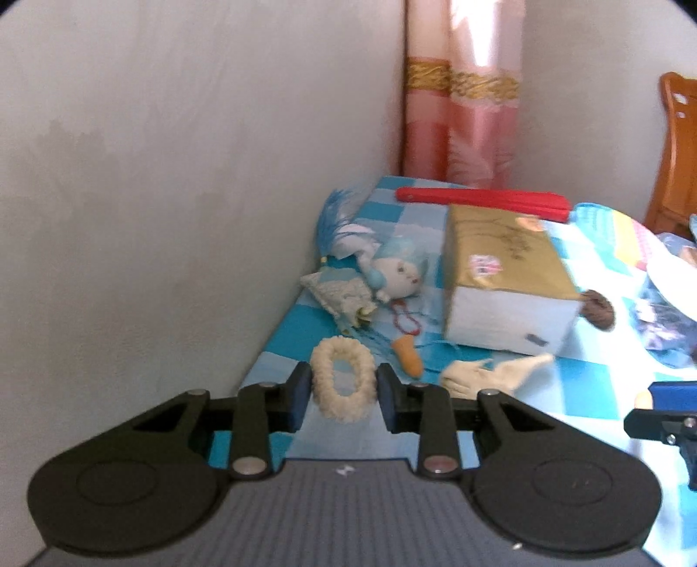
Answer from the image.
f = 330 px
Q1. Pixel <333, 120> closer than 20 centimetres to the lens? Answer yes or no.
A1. No

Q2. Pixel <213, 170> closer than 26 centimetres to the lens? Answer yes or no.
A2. Yes

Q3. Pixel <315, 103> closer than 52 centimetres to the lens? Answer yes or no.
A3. Yes

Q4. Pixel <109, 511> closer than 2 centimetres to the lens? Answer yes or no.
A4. No

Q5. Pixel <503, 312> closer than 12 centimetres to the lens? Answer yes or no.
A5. No

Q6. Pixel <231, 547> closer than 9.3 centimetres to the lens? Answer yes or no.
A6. Yes

